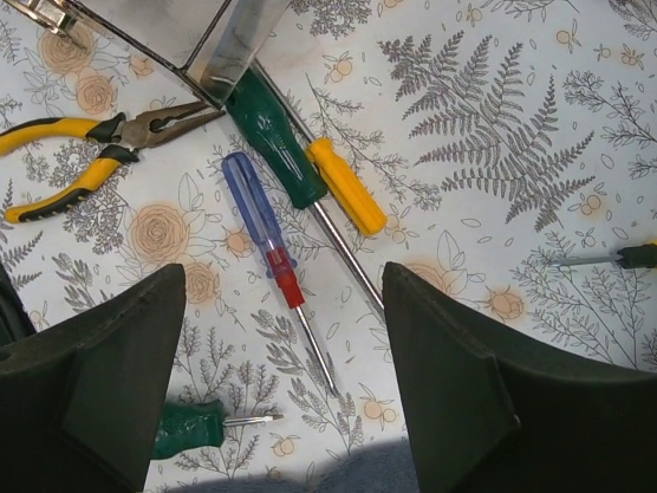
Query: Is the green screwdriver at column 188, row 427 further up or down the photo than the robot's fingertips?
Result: Down
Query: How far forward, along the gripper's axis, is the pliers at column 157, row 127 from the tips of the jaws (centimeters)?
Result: 16.1 cm
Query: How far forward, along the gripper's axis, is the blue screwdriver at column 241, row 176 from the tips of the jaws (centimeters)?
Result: 12.4 cm
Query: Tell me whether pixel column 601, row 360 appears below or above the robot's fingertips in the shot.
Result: Below
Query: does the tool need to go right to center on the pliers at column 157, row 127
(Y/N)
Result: N
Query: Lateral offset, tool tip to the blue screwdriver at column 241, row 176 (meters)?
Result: Left by 0.028 m
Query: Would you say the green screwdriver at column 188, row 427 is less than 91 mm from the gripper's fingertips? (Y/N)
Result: N
